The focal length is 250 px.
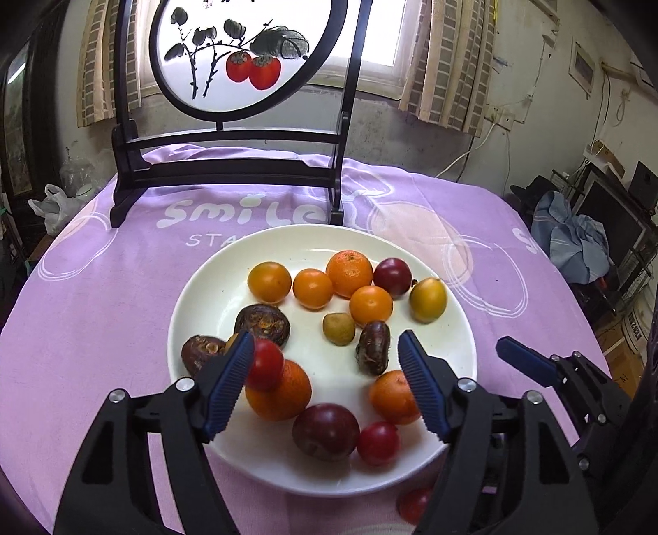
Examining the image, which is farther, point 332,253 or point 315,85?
point 315,85

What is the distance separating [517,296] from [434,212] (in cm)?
18.5

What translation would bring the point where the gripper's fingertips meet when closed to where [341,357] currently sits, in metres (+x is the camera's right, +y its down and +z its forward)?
(0.013, 0.037, 0.070)

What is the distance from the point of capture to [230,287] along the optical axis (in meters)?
0.229

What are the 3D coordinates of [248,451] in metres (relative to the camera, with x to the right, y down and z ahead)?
(-0.049, 0.113, 0.125)

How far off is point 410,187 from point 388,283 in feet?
0.887

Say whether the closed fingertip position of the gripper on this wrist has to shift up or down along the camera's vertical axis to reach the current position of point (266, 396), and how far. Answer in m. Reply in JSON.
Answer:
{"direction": "down", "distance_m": 0.042}

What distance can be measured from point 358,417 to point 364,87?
965mm

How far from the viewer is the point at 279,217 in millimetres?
323

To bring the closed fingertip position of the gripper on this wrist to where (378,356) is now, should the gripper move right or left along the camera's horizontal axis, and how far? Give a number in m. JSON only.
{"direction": "right", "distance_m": 0.037}

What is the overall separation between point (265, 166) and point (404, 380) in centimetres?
32.0

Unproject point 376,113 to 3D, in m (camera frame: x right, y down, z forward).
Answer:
(0.192, -0.597, 0.811)

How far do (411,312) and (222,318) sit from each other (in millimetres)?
181

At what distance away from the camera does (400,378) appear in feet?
0.510

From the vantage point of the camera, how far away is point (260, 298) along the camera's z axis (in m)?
0.214

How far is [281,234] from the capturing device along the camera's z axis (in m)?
0.265

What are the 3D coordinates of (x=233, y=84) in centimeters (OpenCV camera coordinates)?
(-11.5, -23.3, 23.7)

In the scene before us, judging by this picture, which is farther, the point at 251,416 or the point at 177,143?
the point at 177,143

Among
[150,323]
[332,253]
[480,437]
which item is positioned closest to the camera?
[480,437]

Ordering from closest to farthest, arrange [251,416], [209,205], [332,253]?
[251,416], [332,253], [209,205]

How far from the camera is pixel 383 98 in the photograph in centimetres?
76.3

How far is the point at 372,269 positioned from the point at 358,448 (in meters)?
0.160

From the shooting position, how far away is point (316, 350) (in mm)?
203

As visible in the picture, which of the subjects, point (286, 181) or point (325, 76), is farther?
point (325, 76)

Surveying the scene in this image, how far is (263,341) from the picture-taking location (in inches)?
5.40

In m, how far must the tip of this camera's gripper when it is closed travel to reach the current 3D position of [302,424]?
0.056

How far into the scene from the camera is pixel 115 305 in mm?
194
